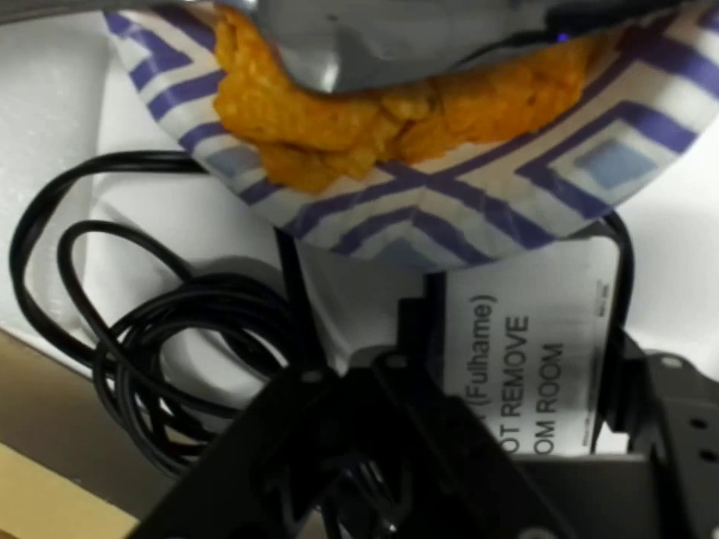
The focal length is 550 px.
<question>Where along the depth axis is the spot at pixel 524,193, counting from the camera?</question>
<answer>around 11.2 cm</answer>
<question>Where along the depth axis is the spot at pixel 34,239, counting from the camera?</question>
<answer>around 19.5 cm</answer>
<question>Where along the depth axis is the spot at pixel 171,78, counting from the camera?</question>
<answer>around 12.5 cm</answer>
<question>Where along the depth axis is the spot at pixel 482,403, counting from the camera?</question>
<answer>around 13.9 cm</answer>
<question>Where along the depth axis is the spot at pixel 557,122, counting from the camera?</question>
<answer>around 11.4 cm</answer>
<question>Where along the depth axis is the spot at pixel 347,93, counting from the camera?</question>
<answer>around 12.2 cm</answer>
